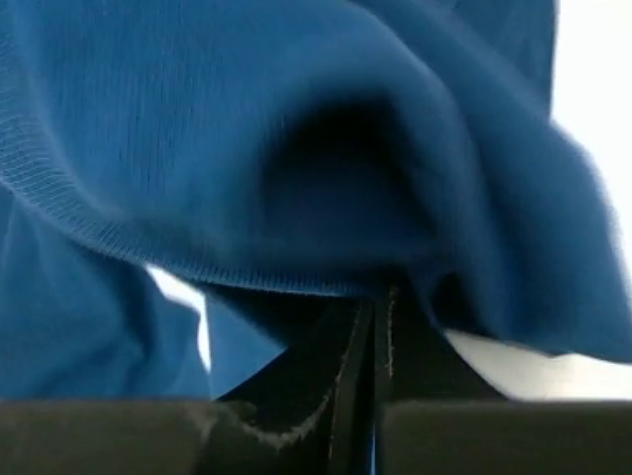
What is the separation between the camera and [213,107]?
0.10 meters

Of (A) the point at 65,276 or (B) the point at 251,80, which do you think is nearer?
(B) the point at 251,80

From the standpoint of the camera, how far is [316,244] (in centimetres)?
11.6

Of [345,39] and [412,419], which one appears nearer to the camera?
[412,419]

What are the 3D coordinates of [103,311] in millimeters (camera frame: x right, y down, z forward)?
(-98, 34, 324)

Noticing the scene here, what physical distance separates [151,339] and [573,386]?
192mm

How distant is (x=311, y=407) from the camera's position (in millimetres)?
77

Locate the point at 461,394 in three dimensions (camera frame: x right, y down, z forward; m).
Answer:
(0.017, 0.019, 0.077)

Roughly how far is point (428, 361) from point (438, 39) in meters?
0.06

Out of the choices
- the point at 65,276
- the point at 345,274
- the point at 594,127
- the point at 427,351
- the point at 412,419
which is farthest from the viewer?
the point at 65,276

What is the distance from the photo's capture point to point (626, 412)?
1.26 inches

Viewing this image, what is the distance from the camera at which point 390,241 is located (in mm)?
122

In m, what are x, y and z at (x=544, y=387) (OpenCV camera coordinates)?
(0.081, 0.053, 0.227)

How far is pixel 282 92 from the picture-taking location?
98 mm

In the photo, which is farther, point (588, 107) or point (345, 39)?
point (588, 107)

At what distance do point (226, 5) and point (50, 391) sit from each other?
0.28 meters

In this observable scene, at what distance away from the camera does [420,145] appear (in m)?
0.11

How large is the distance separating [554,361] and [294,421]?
17.8 centimetres

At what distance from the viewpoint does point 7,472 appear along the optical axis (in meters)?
0.04

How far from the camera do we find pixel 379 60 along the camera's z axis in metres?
0.10

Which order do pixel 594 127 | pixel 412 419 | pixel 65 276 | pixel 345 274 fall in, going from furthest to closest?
pixel 65 276, pixel 594 127, pixel 345 274, pixel 412 419

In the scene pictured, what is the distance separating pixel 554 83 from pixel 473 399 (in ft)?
0.63

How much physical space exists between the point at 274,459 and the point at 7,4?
80 mm
